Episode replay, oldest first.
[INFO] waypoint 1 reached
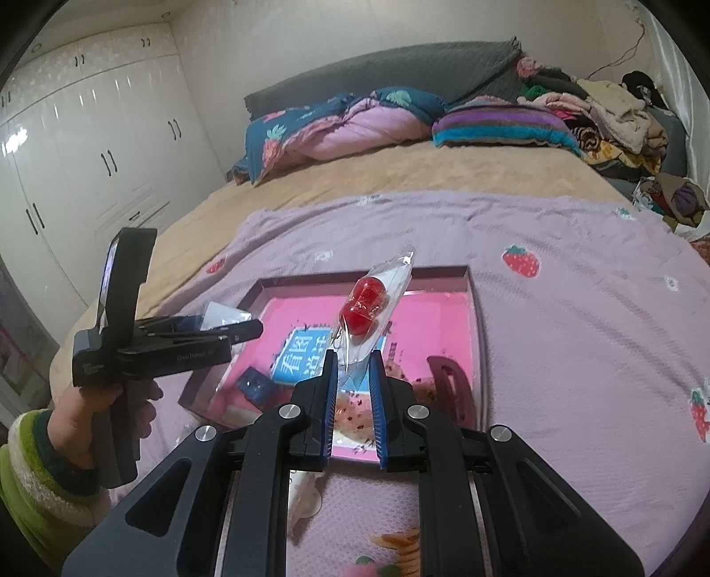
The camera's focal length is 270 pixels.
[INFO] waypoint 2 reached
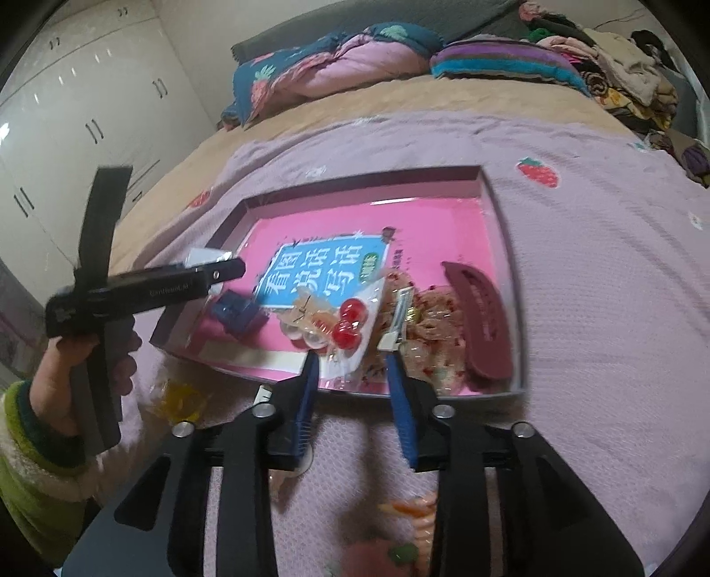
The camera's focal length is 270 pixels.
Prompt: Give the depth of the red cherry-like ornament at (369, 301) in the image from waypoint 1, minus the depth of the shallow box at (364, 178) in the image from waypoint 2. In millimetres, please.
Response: -145 mm.

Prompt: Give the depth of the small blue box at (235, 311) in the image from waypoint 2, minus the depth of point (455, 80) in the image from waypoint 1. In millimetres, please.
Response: -1063 mm.

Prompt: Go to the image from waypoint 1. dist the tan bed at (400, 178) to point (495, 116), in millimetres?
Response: 540 mm.

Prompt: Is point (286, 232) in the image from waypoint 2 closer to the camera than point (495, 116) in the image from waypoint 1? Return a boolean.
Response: True

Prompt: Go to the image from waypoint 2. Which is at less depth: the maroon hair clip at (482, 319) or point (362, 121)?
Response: The maroon hair clip at (482, 319).

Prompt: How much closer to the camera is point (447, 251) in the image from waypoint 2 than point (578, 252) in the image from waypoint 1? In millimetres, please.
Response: 77 mm.

